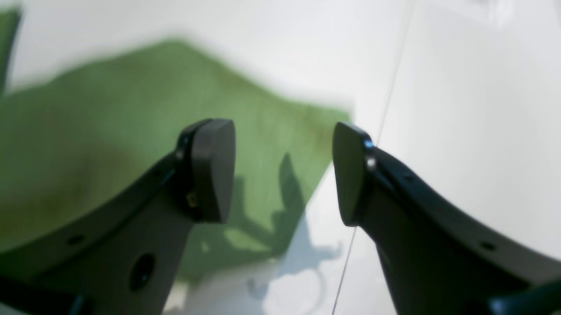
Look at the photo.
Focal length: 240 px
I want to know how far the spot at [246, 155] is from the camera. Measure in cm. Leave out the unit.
21
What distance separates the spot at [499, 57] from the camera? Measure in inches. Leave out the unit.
10
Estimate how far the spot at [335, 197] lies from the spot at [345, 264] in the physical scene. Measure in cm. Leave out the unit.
6
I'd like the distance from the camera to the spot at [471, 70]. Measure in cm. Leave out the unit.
25
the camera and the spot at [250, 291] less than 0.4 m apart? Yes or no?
yes
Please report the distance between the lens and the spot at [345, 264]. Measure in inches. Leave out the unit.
8
